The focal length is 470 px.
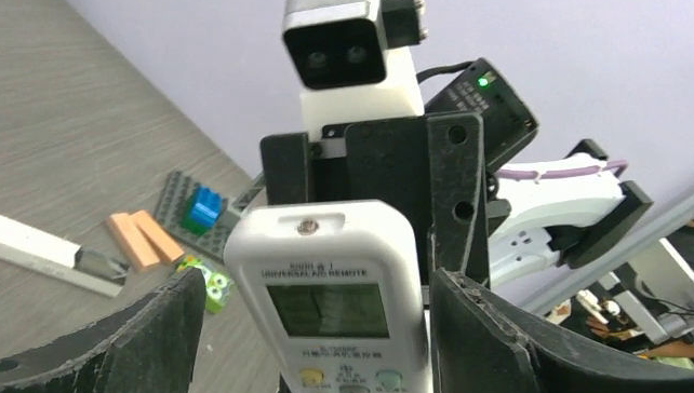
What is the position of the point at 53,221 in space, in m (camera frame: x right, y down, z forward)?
(-0.312, 0.027, 0.484)

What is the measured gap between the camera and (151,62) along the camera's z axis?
0.839 m

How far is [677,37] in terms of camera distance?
675 millimetres

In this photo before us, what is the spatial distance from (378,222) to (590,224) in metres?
0.427

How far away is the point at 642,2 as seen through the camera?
671 mm

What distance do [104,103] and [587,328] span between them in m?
1.227

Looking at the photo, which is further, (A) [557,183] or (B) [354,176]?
(A) [557,183]

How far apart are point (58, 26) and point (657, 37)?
89.7 centimetres

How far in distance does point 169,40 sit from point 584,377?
88.2cm

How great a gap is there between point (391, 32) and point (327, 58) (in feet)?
0.099

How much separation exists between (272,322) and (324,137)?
0.122 m

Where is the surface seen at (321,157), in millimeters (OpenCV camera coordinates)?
(-12, -19, 223)

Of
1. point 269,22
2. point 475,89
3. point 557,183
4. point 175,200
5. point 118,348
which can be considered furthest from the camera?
point 269,22

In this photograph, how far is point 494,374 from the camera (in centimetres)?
9.6

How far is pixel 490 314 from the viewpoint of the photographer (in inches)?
4.01

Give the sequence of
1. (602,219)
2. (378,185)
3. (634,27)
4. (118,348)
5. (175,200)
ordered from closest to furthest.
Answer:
(118,348) → (378,185) → (602,219) → (175,200) → (634,27)

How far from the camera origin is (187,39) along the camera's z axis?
0.813 m

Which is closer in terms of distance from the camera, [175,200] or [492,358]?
[492,358]

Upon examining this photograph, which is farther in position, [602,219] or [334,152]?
[602,219]

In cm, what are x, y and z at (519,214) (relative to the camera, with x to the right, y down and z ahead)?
(14.1, 1.5, 38.6)

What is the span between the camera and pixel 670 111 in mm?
704

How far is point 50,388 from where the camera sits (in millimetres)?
60

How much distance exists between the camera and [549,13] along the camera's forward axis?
27.41 inches
